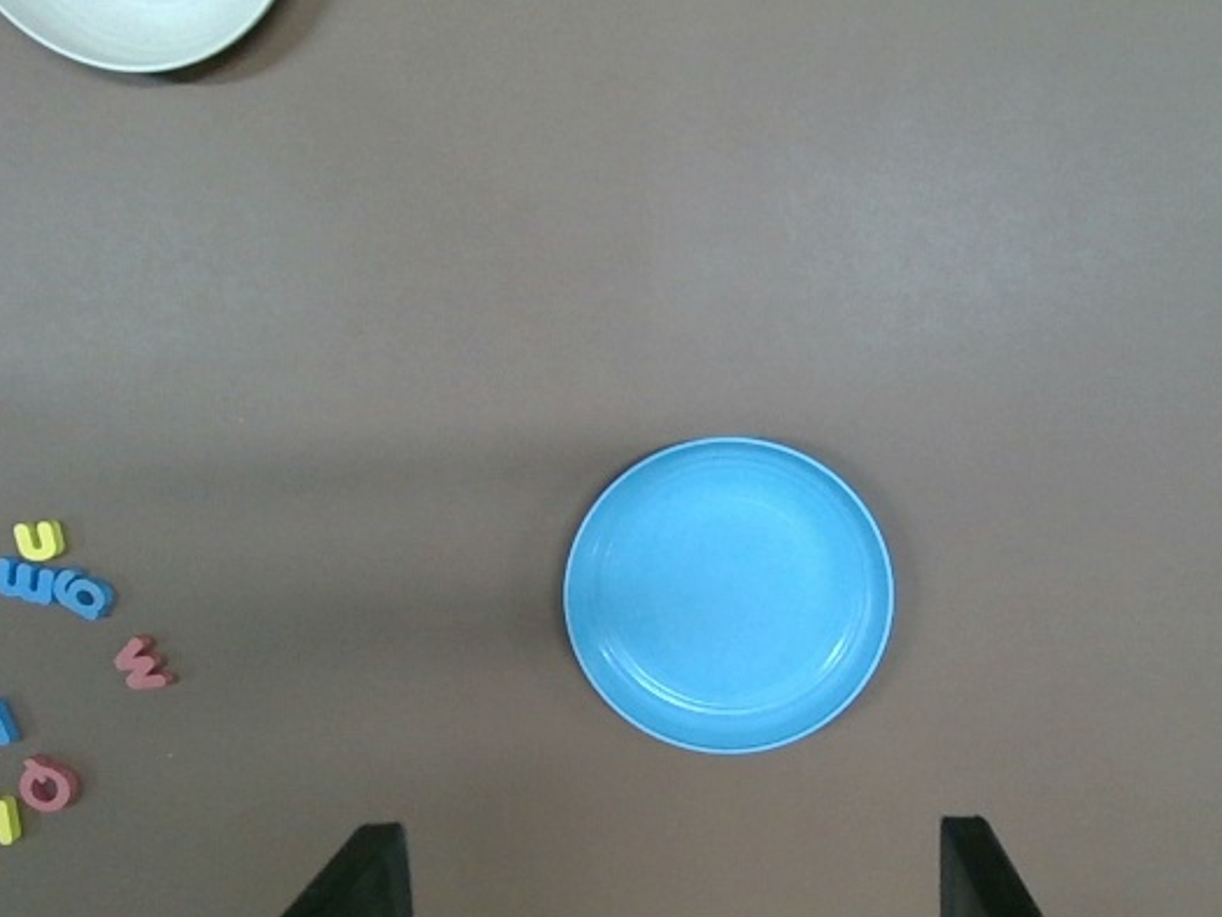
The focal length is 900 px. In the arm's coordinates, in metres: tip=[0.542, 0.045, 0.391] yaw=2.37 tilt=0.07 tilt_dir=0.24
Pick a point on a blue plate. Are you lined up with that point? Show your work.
Blue plate: pixel (732, 596)
Spot straight below the gripper: (735, 491)
Offset right in the image ≈ -0.002 m
Offset up in the image ≈ -0.066 m
Image right, in the arm's axes = (cos(yaw), sin(yaw)) = (cos(2.37), sin(2.37)) = (-0.717, 0.697)
Image up, in the arm's axes = (-sin(yaw), cos(yaw)) = (-0.697, -0.717)
Move = offset right × image right + offset up × image up = -0.002 × (-0.717, 0.697) + (-0.066) × (-0.697, -0.717) = (0.047, 0.046) m
Target = tip + move = (0.542, 0.045) + (0.047, 0.046) = (0.589, 0.091) m
Length of the move = √(0.047² + 0.046²) = 0.066 m
Lined up (within 0.02 m)? 0.066 ≥ 0.02, so no
